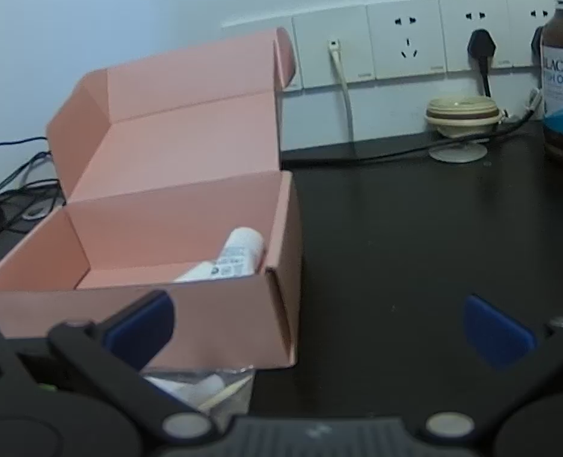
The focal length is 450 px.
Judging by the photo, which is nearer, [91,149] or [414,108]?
[91,149]

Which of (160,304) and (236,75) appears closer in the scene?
(160,304)

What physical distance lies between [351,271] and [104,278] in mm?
181

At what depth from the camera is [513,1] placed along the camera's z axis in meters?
0.419

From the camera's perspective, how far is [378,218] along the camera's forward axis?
1.085ft

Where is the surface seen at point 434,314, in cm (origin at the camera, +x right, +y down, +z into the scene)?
(7.9, 4.7, 22.1)

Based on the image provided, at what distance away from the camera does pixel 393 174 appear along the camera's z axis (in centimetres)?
39.9

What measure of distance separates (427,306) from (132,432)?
20.1cm

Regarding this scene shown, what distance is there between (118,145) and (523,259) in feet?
1.062

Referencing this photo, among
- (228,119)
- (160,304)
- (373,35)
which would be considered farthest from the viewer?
(373,35)

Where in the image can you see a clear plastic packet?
[205, 387]

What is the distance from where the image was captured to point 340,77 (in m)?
0.483

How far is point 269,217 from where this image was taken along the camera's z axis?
295mm

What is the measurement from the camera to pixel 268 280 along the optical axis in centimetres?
18.6

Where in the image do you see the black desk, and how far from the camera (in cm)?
[433,249], 27.8 cm

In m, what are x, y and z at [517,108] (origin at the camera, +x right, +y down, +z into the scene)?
(0.287, -0.142, 0.474)

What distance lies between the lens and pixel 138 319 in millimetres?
109

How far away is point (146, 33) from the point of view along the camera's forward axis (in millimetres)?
497
